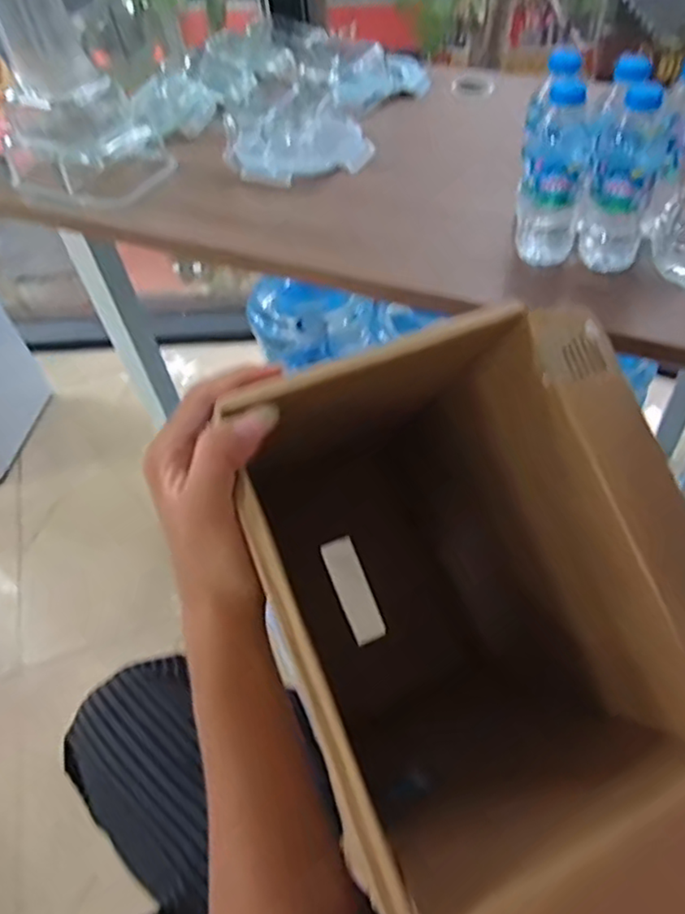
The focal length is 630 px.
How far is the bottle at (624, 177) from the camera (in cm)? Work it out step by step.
Opposite edges: (646, 81), (601, 274)
True size ~ 19.1 cm
Apparent size = sqrt((646 - 601)**2 + (274 - 81)**2) = 198 px
Distance from the camera = focal length * true size / apparent size = 630 * 19.1 / 198 = 60.8 cm
